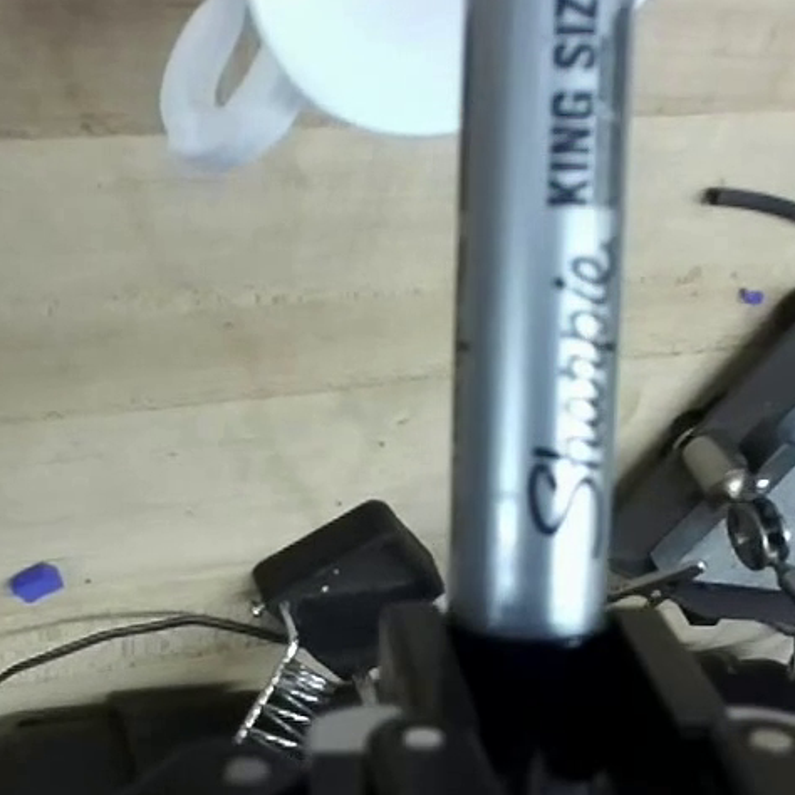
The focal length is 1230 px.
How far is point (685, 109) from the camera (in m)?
0.335
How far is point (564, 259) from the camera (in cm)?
15.0
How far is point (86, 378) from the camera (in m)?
0.348
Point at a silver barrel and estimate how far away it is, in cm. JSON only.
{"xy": [547, 52], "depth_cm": 14.6}
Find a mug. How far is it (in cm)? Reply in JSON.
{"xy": [354, 15], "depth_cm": 20.2}
